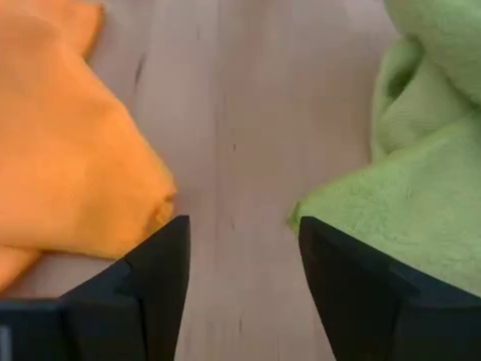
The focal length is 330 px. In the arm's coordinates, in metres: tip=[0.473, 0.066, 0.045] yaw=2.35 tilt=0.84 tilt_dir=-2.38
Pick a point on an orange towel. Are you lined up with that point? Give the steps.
Orange towel: at (13, 150)
Going straight down, the gripper lands at: (232, 273)
Error right in the picture ≈ -0.109 m
Error up in the picture ≈ 0.053 m
Picture right, in the arm's axes = (cos(yaw), sin(yaw)) = (cos(2.35), sin(2.35)) = (-0.703, 0.711)
Picture up, in the arm's axes = (-sin(yaw), cos(yaw)) = (-0.711, -0.703)
Move = error right * picture right + error up * picture up = -0.109 * (-0.703, 0.711) + 0.053 * (-0.711, -0.703) = (0.039, -0.115) m
New position = tip + move = (0.473, 0.066) + (0.039, -0.115) = (0.512, -0.049) m
Length of the move = sqrt(0.039^2 + (-0.115)^2) = 0.121 m
Lined up (within 0.02 m)? 0.121 >= 0.02, so no
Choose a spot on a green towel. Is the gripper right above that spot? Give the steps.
Green towel: at (433, 191)
Going straight down, the gripper lands at: (232, 273)
Error right in the picture ≈ 0.102 m
Error up in the picture ≈ 0.040 m
Picture right, in the arm's axes = (cos(yaw), sin(yaw)) = (cos(2.35), sin(2.35)) = (-0.703, 0.711)
Picture up, in the arm's axes = (-sin(yaw), cos(yaw)) = (-0.711, -0.703)
Move = error right * picture right + error up * picture up = 0.102 * (-0.703, 0.711) + 0.040 * (-0.711, -0.703) = (-0.100, 0.044) m
New position = tip + move = (0.473, 0.066) + (-0.100, 0.044) = (0.373, 0.110) m
Length of the move = sqrt((-0.100)^2 + 0.044^2) = 0.109 m
Lined up (within 0.02 m)? 0.109 >= 0.02, so no
